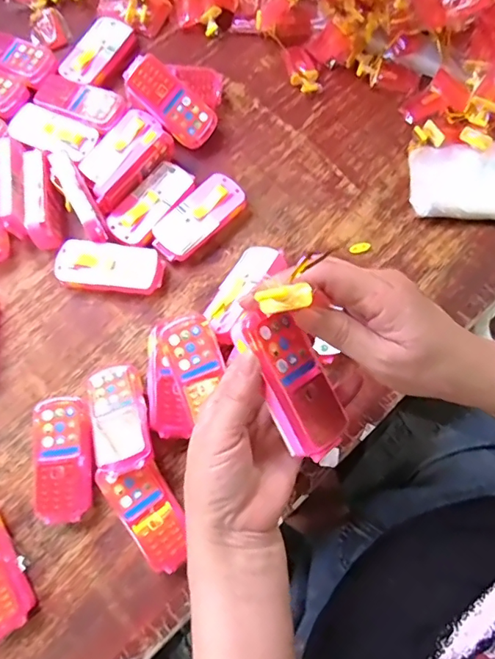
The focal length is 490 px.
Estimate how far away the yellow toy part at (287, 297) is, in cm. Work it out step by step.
Edges: (255, 301), (312, 289)
Real span across the line of sight: about 3.2 cm
Span in the image = sqrt((312 - 255)^2 + (301 - 289)^2) = 58 px
Depth = focal length * real span / span in the image = 490 * 3.2 / 58 = 27.0 cm
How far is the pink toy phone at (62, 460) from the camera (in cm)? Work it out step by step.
Edges: (61, 396), (65, 524)
Real span across the line of sight: about 11.1 cm
Span in the image = sqrt((65 - 61)^2 + (524 - 396)^2) = 128 px
Depth = focal length * real span / span in the image = 490 * 11.1 / 128 = 42.5 cm
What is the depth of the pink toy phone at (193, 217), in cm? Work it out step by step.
Edges: (159, 252), (237, 183)
Real span across the line of sight: about 10.5 cm
Span in the image = sqrt((237 - 159)^2 + (252 - 183)^2) = 104 px
Depth = focal length * real span / span in the image = 490 * 10.5 / 104 = 49.5 cm
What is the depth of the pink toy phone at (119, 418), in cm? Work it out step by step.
Edges: (111, 366), (125, 470)
Real span across the line of sight: about 9.1 cm
Span in the image = sqrt((125 - 111)^2 + (470 - 366)^2) = 105 px
Depth = focal length * real span / span in the image = 490 * 9.1 / 105 = 42.5 cm
